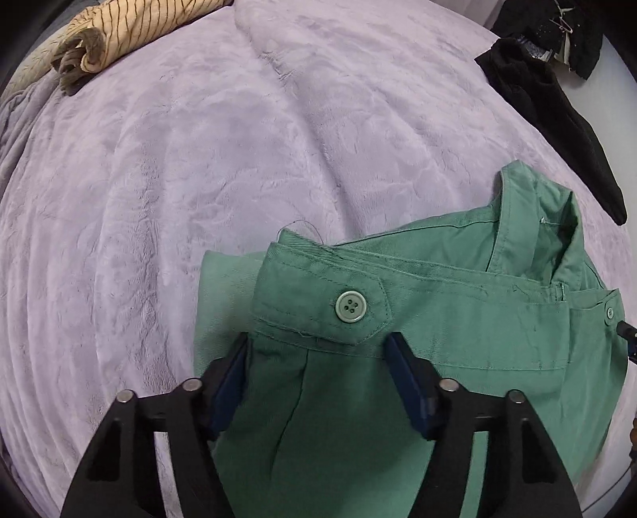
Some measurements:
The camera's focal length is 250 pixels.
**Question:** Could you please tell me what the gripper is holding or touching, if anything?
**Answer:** Its fingertips appear to be touching the green garment, though it isn't clear that they are gripping it.

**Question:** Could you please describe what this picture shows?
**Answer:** A black two-fingered gripper is positioned over a green garment with buttons on a pale purple blanket, with a striped tan cloth and some black items near the top edges.

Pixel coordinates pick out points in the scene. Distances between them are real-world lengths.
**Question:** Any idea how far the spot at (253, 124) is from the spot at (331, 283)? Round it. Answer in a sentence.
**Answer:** Between the spot at (253, 124) and the spot at (331, 283), the distance is 5 inches.

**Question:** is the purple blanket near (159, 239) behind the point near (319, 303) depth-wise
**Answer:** yes

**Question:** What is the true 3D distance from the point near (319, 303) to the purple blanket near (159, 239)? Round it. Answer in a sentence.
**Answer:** The direct distance between the point near (319, 303) and the purple blanket near (159, 239) works out to 4 inches.

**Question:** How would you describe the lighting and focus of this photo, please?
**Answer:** Evenly lit and fairly clear, slightly soft

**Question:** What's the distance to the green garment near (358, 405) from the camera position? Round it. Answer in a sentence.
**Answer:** From where the picture was taken, the green garment near (358, 405) is about 4 inches away.

